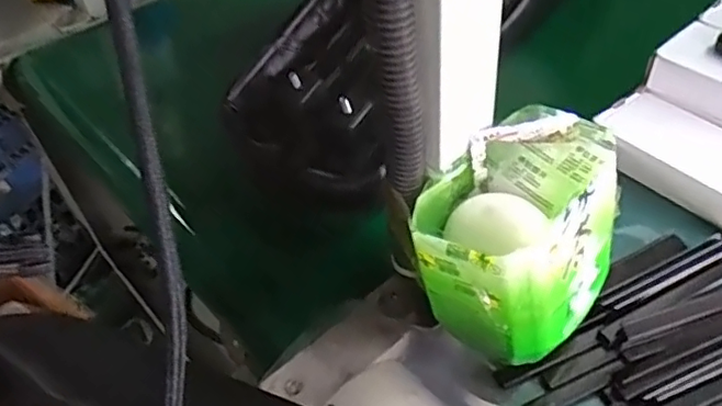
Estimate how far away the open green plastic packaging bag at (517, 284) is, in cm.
34.0
